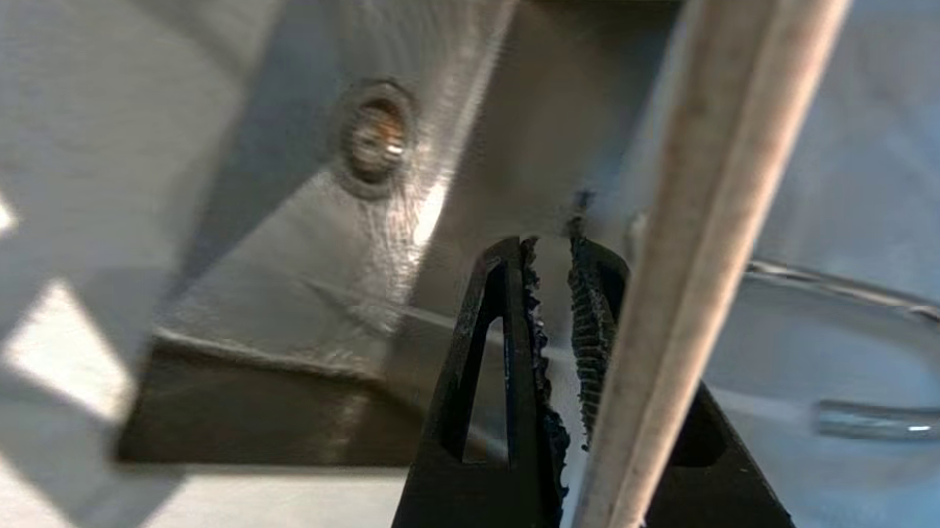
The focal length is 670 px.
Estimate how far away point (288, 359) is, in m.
0.65
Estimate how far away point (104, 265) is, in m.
0.27
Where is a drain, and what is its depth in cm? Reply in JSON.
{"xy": [372, 136], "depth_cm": 65.7}
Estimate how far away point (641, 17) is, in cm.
67.7
